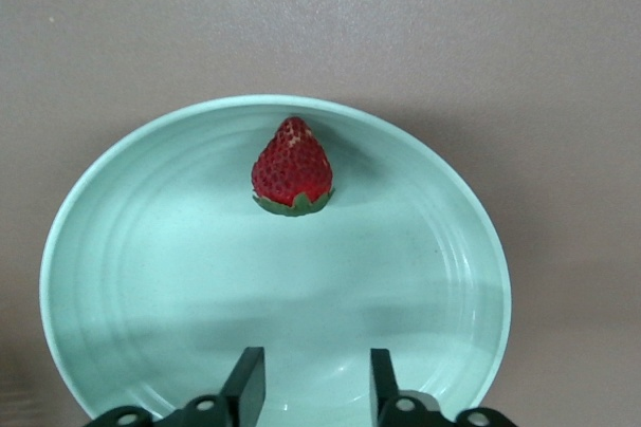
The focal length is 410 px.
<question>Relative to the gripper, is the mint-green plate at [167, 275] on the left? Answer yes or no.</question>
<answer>yes</answer>
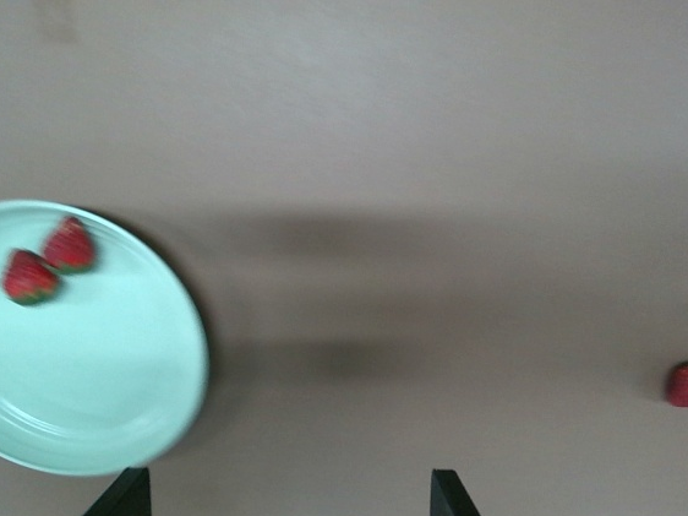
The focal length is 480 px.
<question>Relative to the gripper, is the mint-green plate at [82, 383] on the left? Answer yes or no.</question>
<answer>yes</answer>
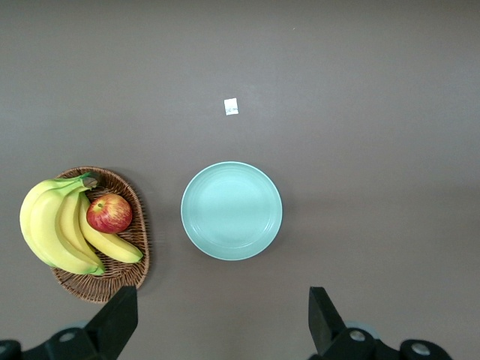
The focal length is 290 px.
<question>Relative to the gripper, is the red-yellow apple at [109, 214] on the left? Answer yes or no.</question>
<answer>yes</answer>
